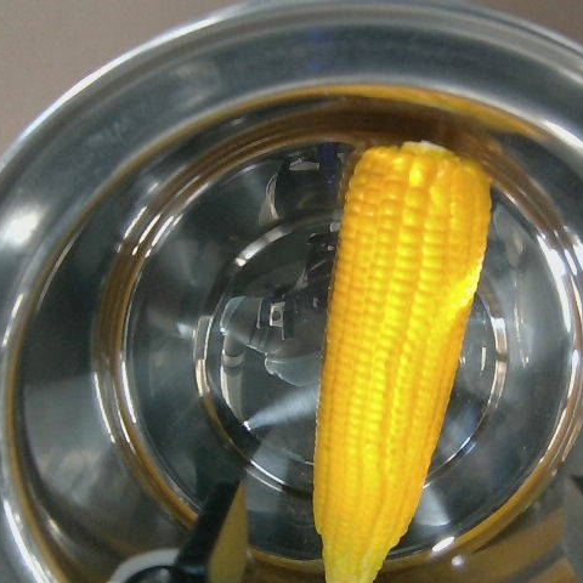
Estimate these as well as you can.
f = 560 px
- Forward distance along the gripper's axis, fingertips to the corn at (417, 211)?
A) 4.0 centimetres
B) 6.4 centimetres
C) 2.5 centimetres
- C) 2.5 centimetres
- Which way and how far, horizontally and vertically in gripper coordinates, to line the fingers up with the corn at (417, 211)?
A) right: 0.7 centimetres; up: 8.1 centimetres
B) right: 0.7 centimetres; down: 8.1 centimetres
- A) right: 0.7 centimetres; up: 8.1 centimetres
